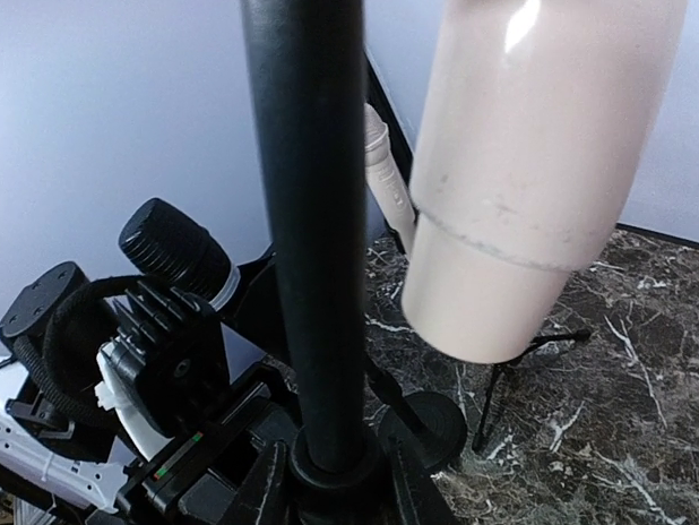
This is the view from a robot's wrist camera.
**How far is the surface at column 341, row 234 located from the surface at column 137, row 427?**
About 14.1 cm.

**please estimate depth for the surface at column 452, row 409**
About 43.3 cm.

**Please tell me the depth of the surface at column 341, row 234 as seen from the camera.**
Estimated at 4.3 cm.

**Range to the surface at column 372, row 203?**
That's 80.6 cm.

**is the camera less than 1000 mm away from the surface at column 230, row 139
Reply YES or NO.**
YES

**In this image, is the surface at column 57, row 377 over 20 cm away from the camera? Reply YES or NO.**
NO

